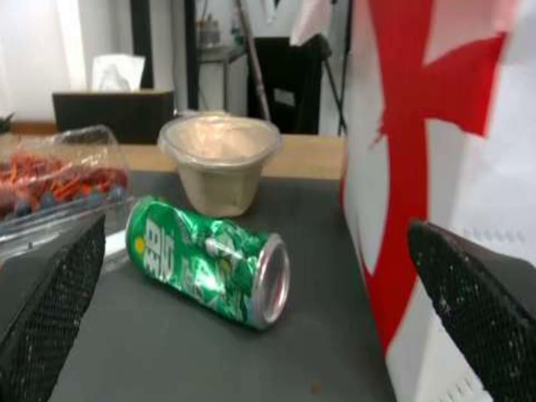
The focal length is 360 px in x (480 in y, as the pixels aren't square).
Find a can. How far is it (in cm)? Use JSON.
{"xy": [231, 267], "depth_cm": 29.3}
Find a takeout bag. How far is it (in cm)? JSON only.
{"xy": [462, 101], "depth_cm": 16.0}
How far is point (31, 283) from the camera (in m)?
0.09
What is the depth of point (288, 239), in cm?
41.6
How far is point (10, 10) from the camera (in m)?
0.78
